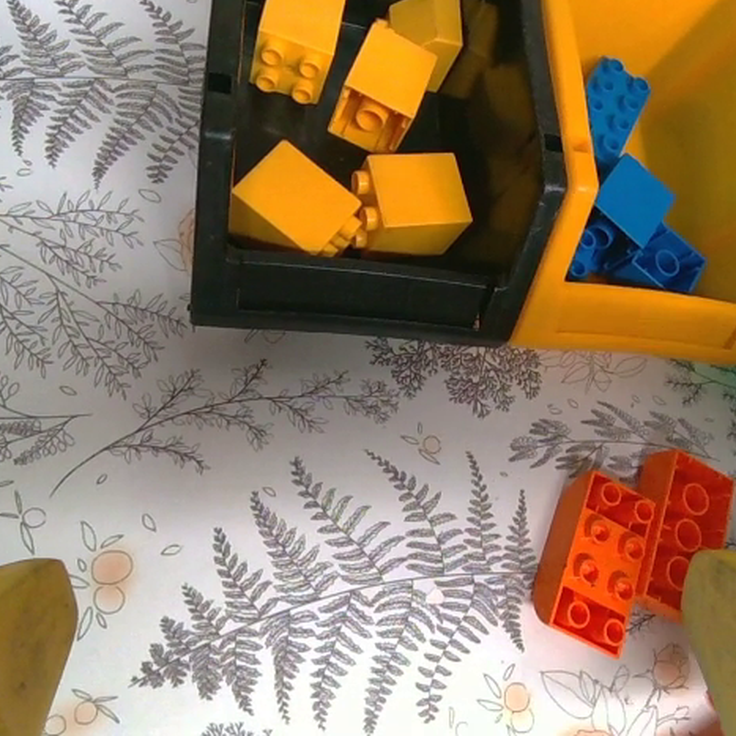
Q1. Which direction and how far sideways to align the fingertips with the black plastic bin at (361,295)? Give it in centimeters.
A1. 0.4 centimeters left

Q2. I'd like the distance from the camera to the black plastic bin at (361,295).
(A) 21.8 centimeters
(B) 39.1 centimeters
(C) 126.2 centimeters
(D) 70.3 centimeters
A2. (A) 21.8 centimeters

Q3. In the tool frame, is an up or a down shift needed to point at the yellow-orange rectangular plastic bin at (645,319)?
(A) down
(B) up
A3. (A) down

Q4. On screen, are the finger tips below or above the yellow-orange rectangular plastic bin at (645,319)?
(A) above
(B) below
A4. (B) below

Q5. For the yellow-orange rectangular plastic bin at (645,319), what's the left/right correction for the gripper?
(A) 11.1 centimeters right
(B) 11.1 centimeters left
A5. (A) 11.1 centimeters right

